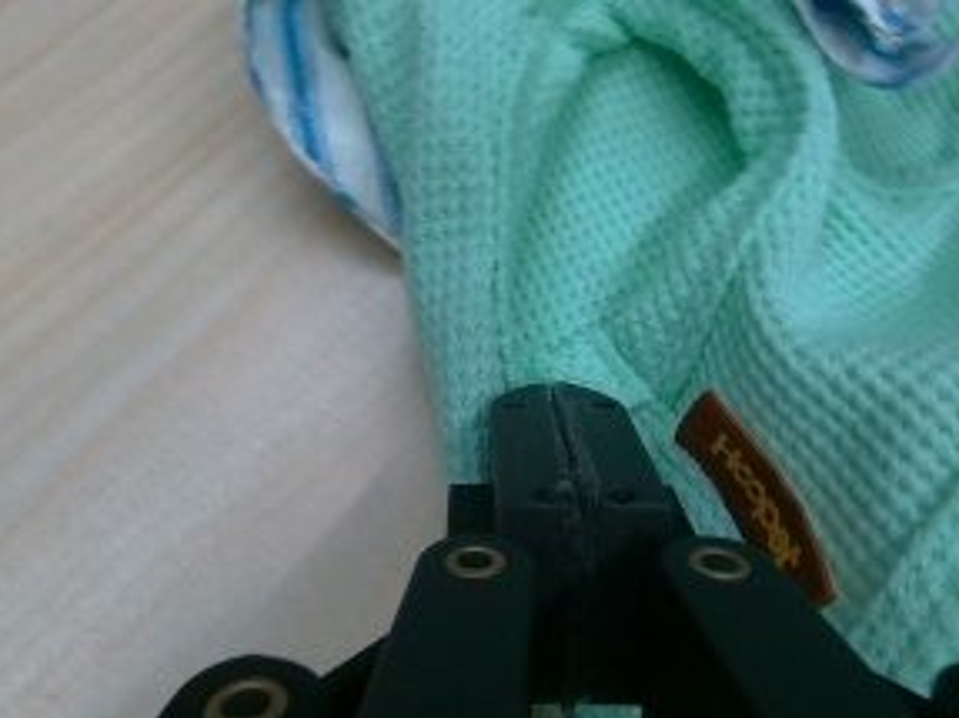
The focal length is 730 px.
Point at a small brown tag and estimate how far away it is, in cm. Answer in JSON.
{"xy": [756, 499], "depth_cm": 9.3}
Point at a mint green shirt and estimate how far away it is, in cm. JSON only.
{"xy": [850, 285], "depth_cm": 10.8}
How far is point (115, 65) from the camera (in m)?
0.13
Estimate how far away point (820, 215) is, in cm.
10.5
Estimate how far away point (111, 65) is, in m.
0.13
